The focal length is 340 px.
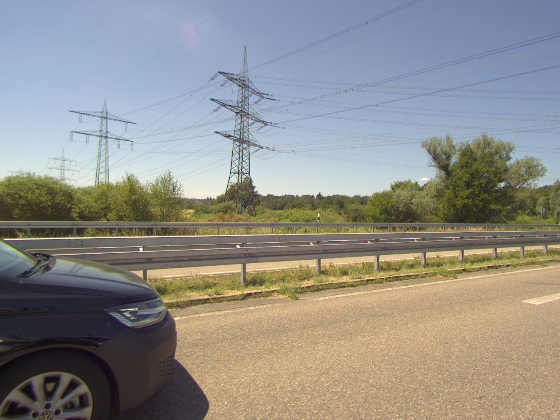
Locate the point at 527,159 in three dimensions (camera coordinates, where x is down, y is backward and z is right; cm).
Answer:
(-725, -5361, 3733)

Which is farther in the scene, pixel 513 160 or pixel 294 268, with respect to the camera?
pixel 513 160

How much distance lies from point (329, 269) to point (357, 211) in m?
49.7

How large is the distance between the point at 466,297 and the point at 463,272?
3.09 metres

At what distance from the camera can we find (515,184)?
5535 cm

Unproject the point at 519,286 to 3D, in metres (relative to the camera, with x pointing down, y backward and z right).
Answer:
(1.58, -7.65, 5.18)

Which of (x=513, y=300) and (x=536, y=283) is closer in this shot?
(x=513, y=300)

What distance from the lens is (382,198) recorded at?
2264 inches

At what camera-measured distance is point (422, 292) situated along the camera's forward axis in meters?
6.80

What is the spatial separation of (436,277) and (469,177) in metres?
51.3

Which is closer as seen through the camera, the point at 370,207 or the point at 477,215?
the point at 477,215

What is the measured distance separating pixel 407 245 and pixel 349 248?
2135 mm

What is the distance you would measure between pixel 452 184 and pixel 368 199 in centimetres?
1264

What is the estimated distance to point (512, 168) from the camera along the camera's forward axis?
5442cm

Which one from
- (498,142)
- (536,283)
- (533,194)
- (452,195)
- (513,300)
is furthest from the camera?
(533,194)

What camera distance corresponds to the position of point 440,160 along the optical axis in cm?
6003

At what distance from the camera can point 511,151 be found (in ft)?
199

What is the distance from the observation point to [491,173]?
186 feet

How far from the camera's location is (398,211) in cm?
5669

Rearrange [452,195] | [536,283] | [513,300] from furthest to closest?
1. [452,195]
2. [536,283]
3. [513,300]

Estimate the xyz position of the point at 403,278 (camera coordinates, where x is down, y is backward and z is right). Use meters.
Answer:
(1.54, -8.18, 2.91)

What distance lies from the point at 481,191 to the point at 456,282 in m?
50.8

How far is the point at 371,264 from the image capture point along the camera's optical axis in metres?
9.65
